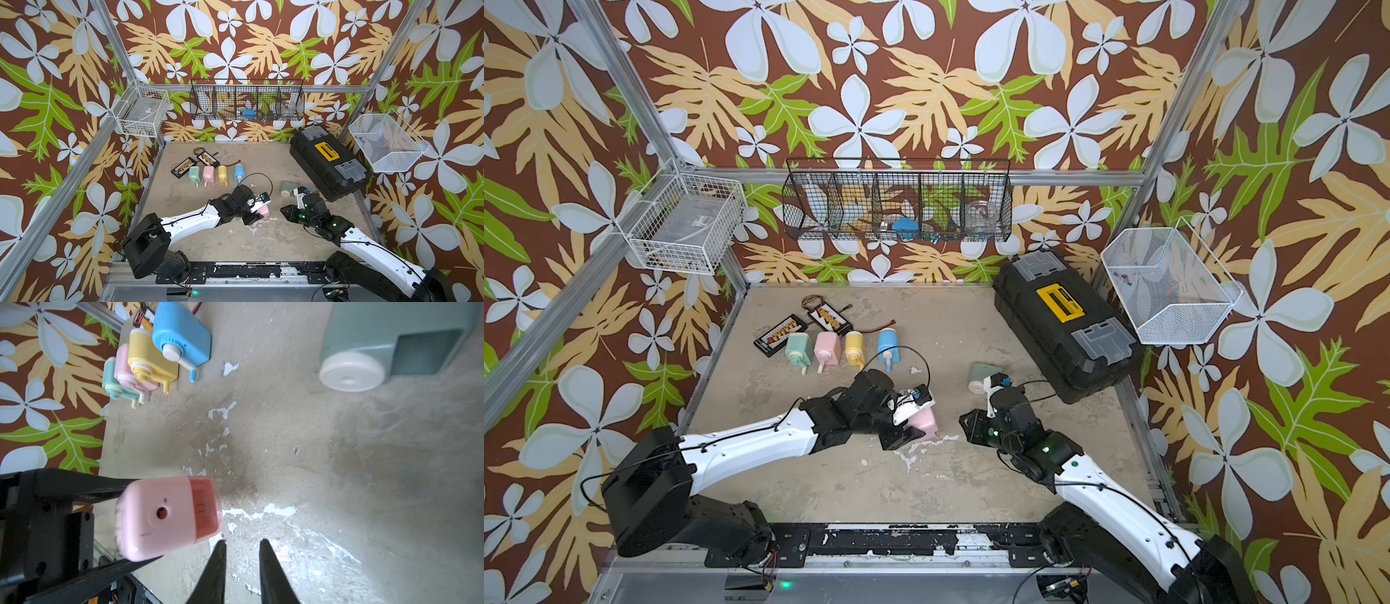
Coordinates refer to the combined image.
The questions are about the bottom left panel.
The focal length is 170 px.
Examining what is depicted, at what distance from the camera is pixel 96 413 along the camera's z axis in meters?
0.622

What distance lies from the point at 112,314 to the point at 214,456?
0.756 metres

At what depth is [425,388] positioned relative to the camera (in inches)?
5.45

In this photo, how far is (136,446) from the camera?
436mm

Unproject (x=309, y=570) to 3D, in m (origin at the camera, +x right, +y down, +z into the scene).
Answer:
(0.070, 0.111, 0.171)

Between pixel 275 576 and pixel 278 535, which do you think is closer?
pixel 275 576

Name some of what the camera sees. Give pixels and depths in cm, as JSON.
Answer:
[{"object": "translucent reddish tray", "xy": [205, 508], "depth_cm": 15.2}, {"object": "green sharpener", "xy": [393, 340], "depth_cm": 10.9}]

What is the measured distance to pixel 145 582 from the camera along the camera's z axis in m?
0.339

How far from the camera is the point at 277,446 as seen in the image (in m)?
0.208

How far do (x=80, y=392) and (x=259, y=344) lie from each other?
67.7 centimetres

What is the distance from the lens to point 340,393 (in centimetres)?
17.5

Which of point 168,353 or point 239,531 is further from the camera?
point 168,353

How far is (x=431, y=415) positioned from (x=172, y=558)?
0.376 m

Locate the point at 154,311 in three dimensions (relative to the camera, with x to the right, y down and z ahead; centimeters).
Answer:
(-24.4, -37.3, 47.8)

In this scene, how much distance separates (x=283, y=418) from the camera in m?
0.208

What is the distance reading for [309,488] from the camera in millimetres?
181

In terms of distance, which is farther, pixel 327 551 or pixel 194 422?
pixel 194 422

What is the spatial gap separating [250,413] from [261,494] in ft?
0.343
